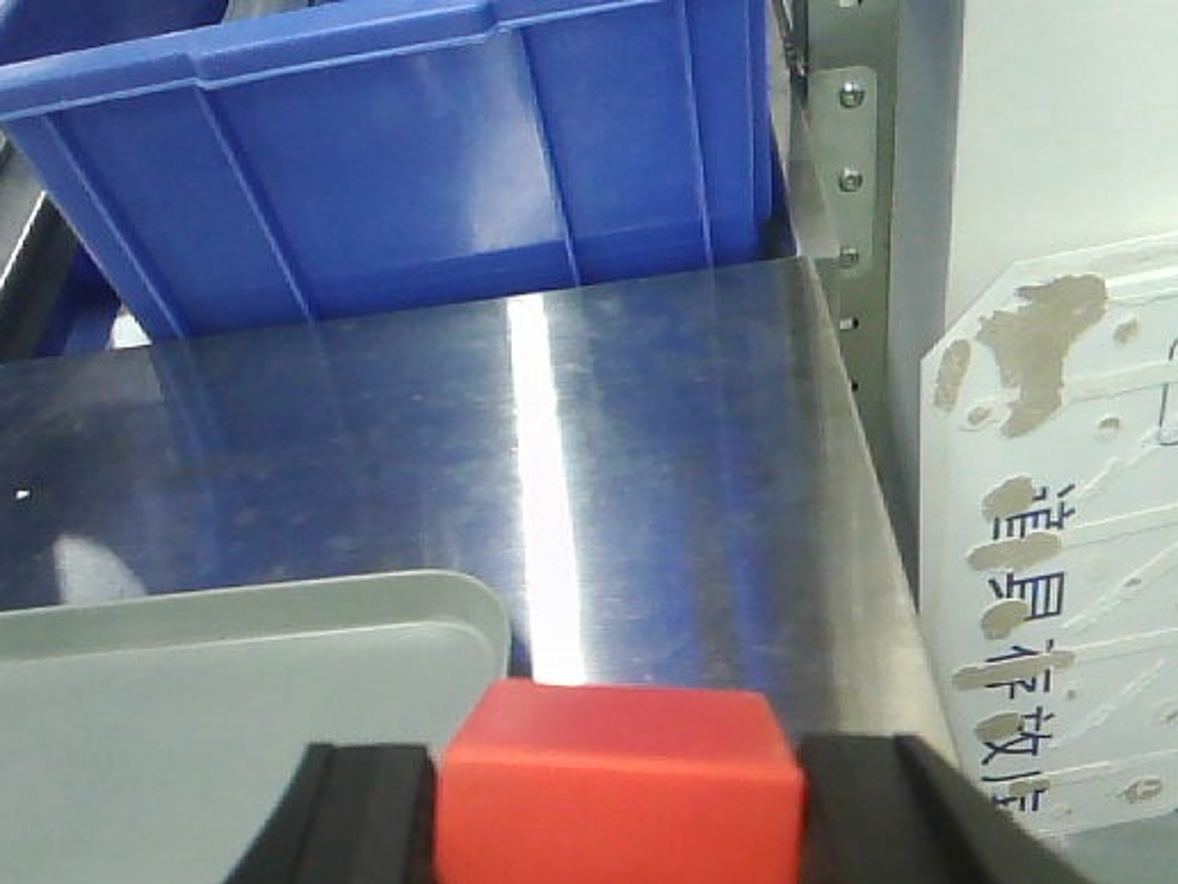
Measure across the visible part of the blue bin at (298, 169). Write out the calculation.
Actual span ≈ 31.9 cm
Endpoints: (39, 169), (770, 169)
Apparent span = 770 - 39 = 731 px
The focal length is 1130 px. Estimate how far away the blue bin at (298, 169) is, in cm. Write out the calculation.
Distance = focal length × actual span / apparent span = 1130 × 31.9 / 731 = 49.3 cm
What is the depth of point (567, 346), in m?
0.504
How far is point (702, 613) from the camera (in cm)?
37.5
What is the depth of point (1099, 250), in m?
0.770
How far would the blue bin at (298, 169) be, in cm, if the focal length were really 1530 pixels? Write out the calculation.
Distance = focal length × actual span / apparent span = 1530 × 31.9 / 731 = 66.8 cm
